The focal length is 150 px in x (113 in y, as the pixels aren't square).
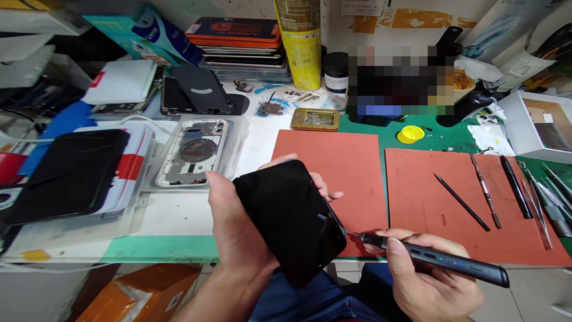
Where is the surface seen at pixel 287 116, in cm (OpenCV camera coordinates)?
(0.5, -12.0, 31.9)

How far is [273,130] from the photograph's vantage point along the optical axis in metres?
0.310

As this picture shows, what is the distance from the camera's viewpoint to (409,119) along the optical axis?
26.0cm

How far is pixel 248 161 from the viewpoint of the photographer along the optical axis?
0.941 ft

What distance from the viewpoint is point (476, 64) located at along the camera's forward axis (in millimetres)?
203

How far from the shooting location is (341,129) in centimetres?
27.8

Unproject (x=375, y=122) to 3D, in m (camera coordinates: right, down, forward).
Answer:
(0.176, -0.104, 0.269)

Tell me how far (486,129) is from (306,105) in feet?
1.256

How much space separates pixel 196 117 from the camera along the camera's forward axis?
0.333 meters

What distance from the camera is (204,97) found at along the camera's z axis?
1.028ft

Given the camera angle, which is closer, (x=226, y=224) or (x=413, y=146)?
(x=226, y=224)

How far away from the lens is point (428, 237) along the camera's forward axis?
4.69 inches

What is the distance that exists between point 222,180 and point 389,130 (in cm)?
29.1

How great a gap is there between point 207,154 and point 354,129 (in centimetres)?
25.4

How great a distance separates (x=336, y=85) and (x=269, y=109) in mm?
152

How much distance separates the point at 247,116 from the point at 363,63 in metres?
0.260

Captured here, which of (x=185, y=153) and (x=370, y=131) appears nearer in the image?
(x=370, y=131)

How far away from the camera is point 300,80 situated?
32.6 centimetres

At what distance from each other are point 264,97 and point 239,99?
5.3 cm

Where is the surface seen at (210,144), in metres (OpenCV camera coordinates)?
(-0.111, -0.037, 0.290)
